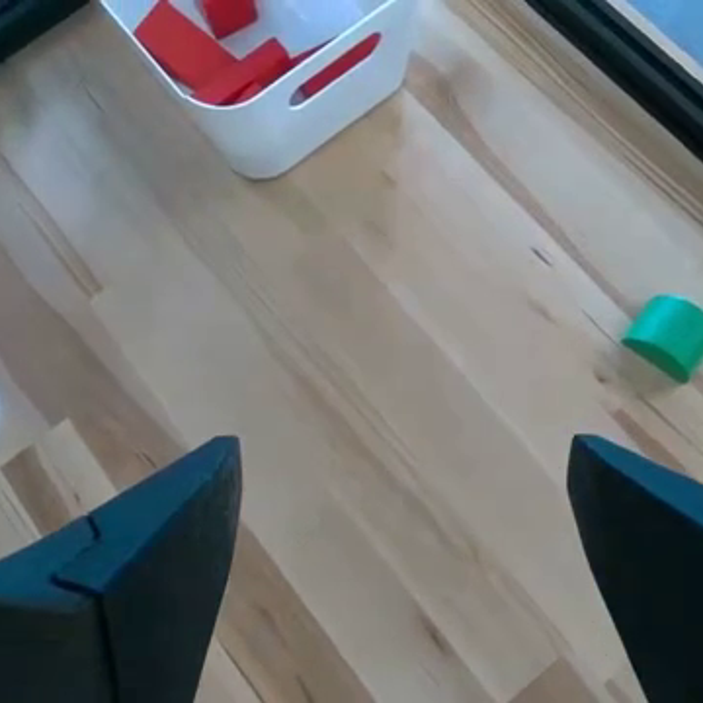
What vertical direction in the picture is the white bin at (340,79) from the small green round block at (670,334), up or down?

Up.

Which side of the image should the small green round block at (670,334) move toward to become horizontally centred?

Left.

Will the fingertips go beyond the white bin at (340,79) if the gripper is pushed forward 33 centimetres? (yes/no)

Yes.

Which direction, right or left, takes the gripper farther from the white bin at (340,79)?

Right.

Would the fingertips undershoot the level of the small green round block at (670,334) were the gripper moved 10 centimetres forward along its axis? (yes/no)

Yes.

